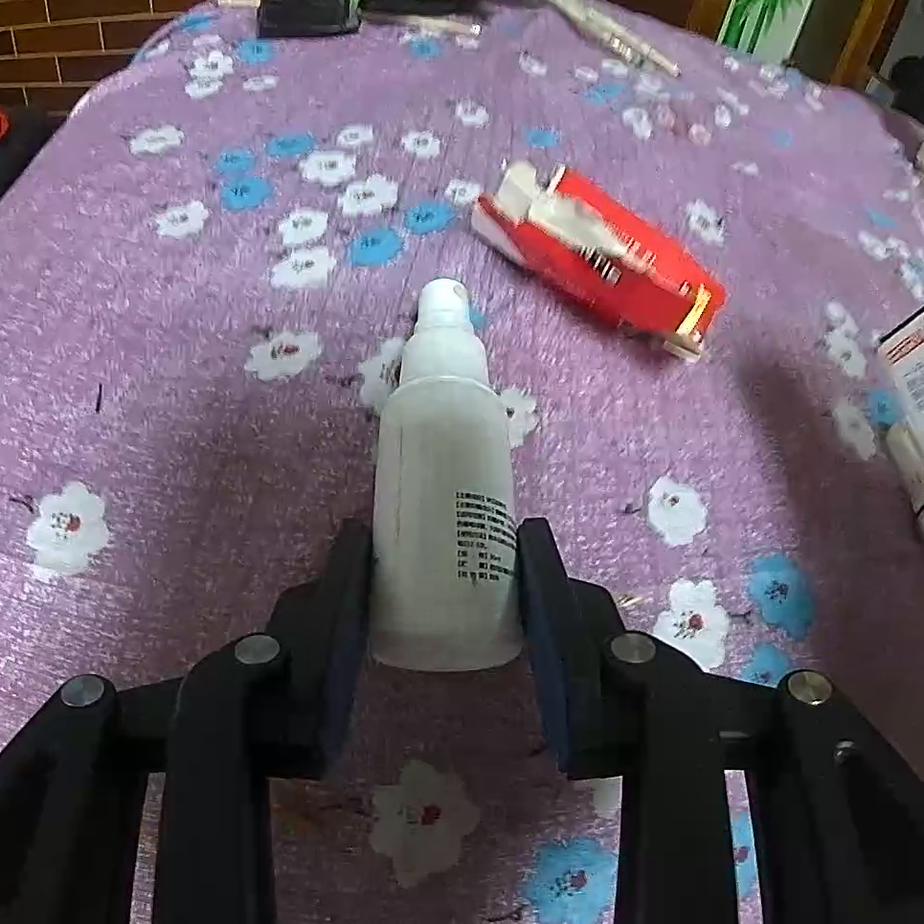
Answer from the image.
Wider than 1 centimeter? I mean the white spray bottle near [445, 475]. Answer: yes
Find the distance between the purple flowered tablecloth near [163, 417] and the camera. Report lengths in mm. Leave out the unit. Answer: 146
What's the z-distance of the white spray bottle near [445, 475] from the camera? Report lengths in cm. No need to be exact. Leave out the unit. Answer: 11
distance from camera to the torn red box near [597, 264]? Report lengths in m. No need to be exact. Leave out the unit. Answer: 0.16
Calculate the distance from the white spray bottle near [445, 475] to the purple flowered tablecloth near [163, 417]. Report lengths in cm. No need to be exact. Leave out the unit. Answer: 8
